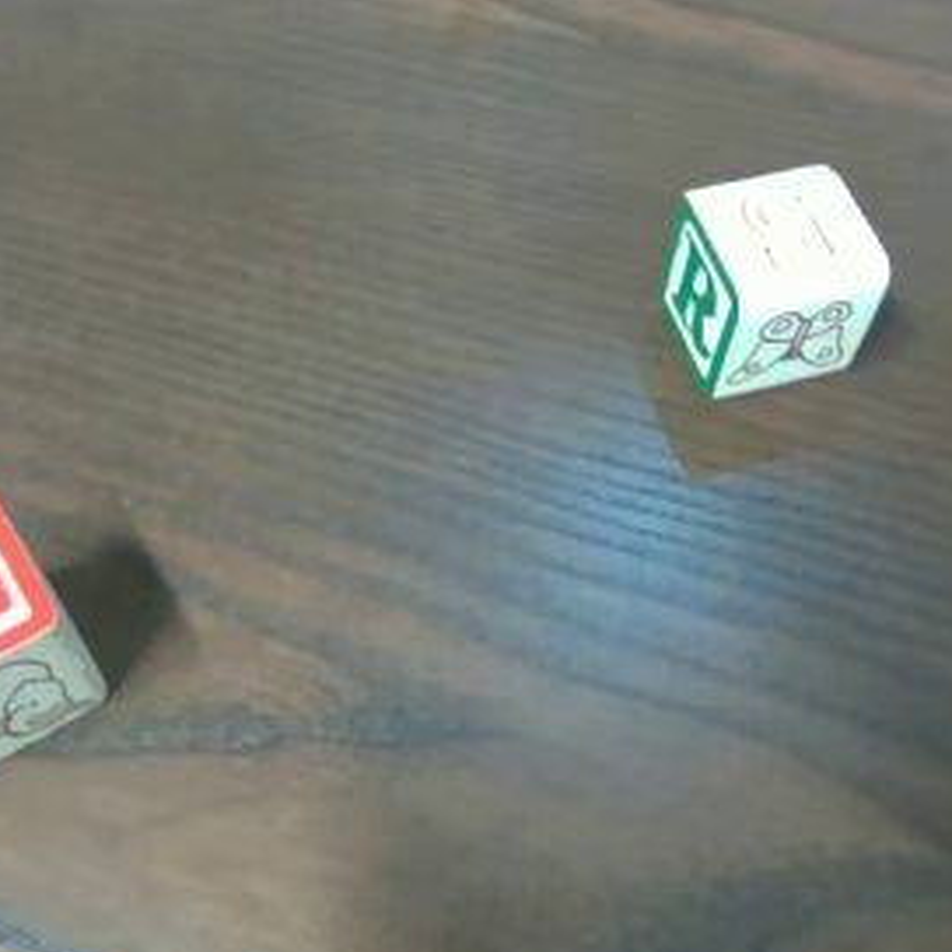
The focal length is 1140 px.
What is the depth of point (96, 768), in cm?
19.3
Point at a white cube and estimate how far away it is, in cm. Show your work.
Location: (782, 271)
Opposite edges: (667, 303), (882, 255)
Span in pixels = √((882 − 667)² + (303 − 255)²) = 220 px
Real span ≈ 4.2 cm
Depth = focal length × real span / span in pixels = 1140 × 4.2 / 220 = 21.8 cm
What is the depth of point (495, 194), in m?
0.25
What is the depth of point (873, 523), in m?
0.22
